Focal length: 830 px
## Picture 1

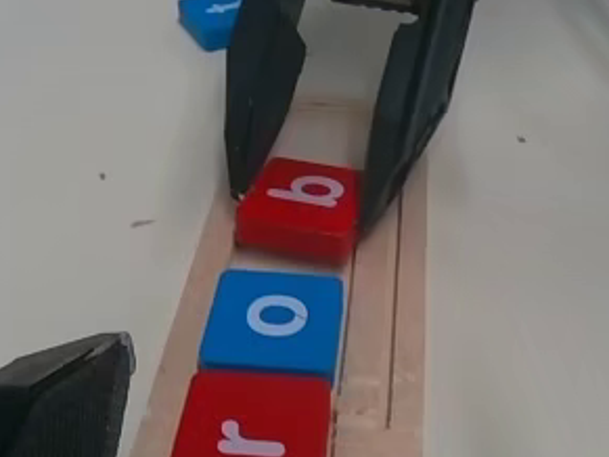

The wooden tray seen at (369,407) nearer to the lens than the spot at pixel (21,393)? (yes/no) No.
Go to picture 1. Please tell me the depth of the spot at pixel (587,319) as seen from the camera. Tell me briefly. Roughly 209 millimetres from the viewpoint.
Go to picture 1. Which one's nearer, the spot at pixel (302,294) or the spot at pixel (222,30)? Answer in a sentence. The closer one is the spot at pixel (302,294).
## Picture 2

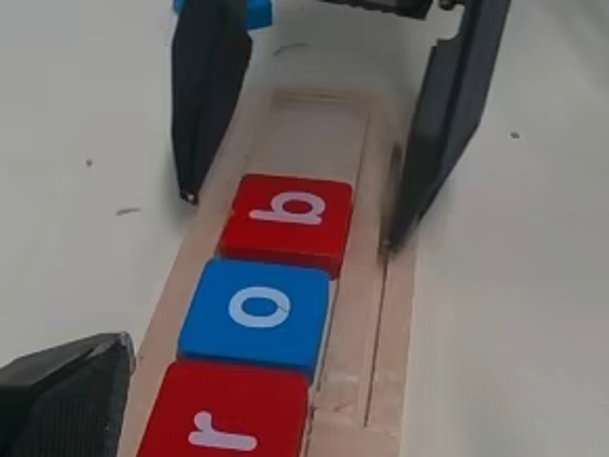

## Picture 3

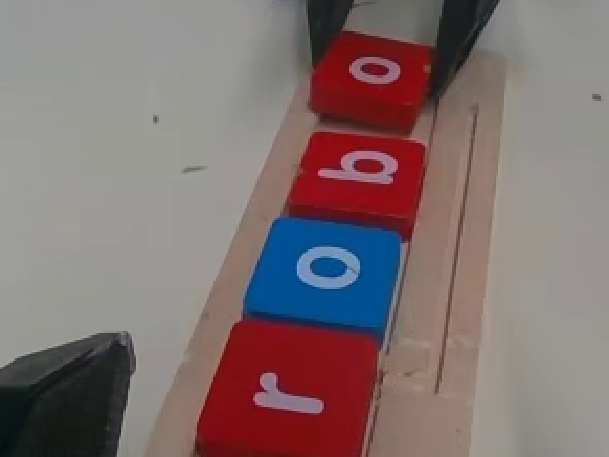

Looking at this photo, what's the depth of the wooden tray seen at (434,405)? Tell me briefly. About 165 millimetres.
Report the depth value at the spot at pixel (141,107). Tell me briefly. About 257 millimetres.
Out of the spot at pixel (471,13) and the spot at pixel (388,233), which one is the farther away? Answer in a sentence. The spot at pixel (471,13) is more distant.
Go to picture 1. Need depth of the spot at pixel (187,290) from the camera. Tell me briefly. Depth: 215 millimetres.
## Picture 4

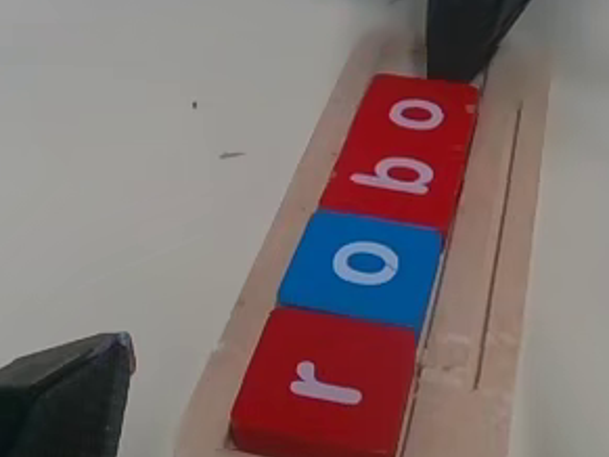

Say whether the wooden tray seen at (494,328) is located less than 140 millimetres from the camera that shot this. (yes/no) No.
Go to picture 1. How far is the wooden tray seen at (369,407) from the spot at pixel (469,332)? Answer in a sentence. It comes to 40 millimetres.
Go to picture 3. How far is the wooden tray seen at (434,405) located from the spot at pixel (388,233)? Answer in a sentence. I'd say 46 millimetres.
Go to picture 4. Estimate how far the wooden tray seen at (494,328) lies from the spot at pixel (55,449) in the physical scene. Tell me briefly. ~118 millimetres
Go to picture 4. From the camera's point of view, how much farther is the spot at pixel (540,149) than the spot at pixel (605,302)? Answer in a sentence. It's 39 millimetres farther away.
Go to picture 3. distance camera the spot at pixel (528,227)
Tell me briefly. Depth: 214 millimetres.
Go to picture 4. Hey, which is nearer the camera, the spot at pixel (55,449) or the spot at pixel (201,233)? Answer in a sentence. The spot at pixel (55,449) sits closer.
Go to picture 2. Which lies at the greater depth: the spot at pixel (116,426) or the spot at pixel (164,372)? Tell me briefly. Looks like the spot at pixel (164,372).
